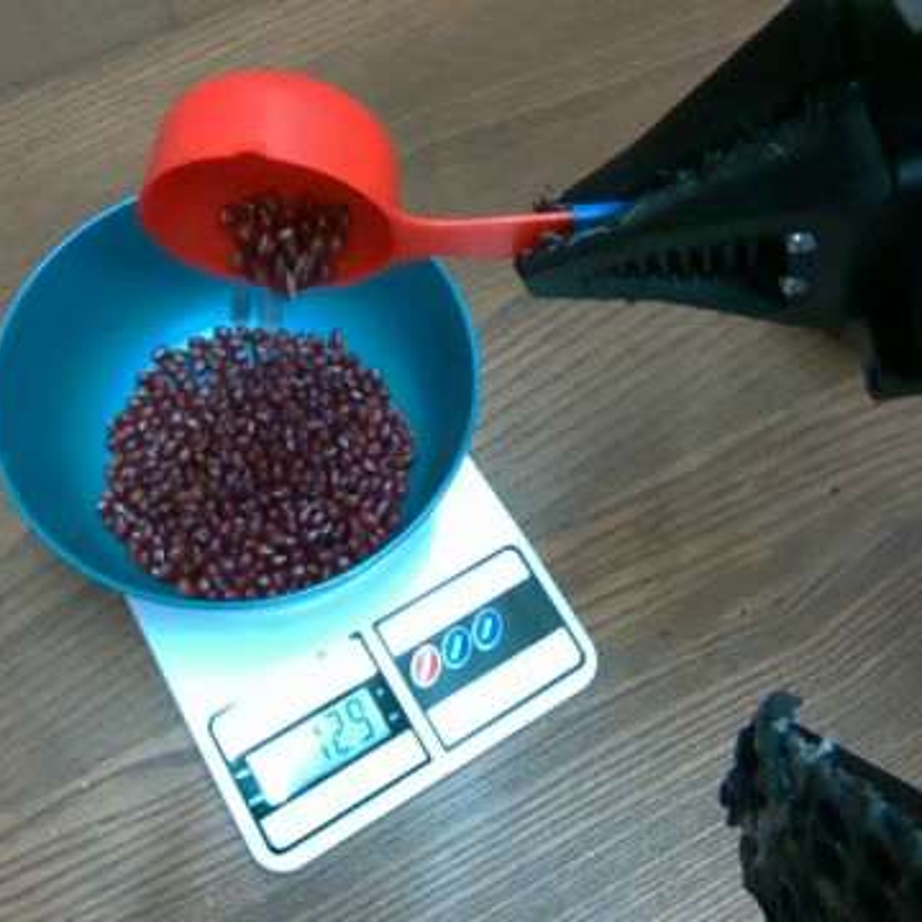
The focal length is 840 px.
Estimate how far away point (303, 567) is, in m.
0.300
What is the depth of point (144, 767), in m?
0.326
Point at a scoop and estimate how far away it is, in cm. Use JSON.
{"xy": [265, 131], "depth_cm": 17.7}
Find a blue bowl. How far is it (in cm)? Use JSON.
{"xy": [111, 303], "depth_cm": 32.9}
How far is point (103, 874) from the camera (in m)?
0.311
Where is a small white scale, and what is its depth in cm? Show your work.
Position in the image: (352, 690)
Edges: (197, 741), (543, 568)
Span in the image = √((543 − 197)² + (741 − 568)²) = 387 px
Physical span ≈ 15.1 cm
Depth = focal length × physical span ÷ span in the image = 840 × 15.1 ÷ 387 = 32.8 cm
